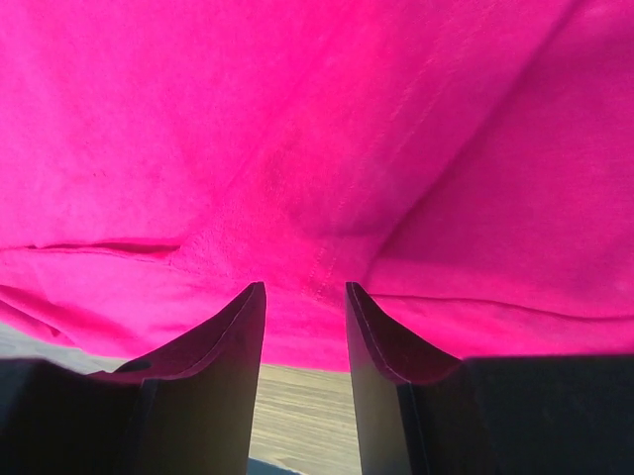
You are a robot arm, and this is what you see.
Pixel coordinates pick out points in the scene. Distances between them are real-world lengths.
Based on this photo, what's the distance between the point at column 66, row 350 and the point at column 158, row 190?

Measured point to point, the point at column 66, row 350 and the point at column 158, row 190 are 0.327 metres apart.

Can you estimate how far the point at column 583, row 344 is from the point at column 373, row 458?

From the point at column 373, row 458 to the point at column 583, row 344 it is 0.115 metres.

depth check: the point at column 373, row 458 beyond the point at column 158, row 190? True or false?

False.

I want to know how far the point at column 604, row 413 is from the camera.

The z-distance from the camera to the point at column 604, row 413 is 0.031 metres.

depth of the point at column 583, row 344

The camera's distance to the point at column 583, row 344 comes out to 0.147 metres.

